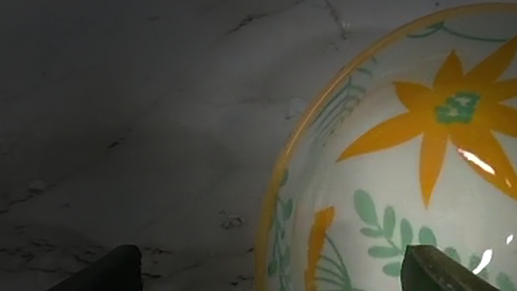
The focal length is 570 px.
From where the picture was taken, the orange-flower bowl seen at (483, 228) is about 19 cm away.
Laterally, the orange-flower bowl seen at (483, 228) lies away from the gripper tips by 7 cm right.
